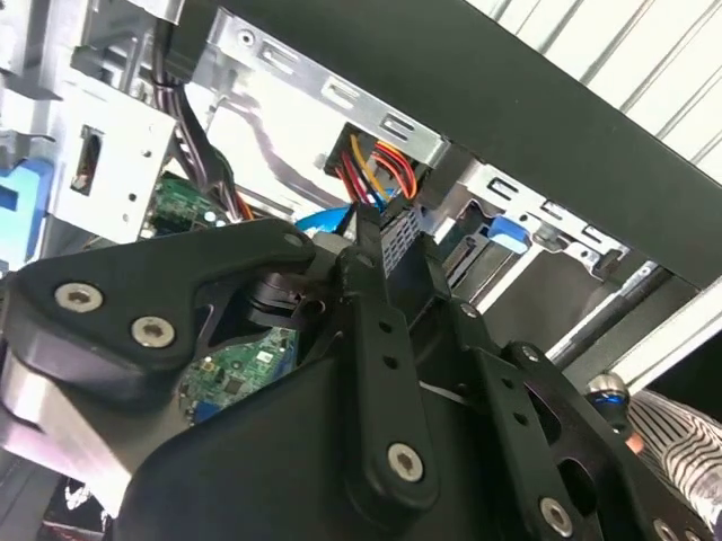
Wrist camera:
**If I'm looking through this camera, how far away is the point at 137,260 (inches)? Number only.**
3.1

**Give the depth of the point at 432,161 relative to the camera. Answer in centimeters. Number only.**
16.1

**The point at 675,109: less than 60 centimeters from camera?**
yep

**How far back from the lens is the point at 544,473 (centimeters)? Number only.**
7.3

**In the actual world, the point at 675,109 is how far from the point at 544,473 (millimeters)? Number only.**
358

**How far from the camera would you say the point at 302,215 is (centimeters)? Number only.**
35.8

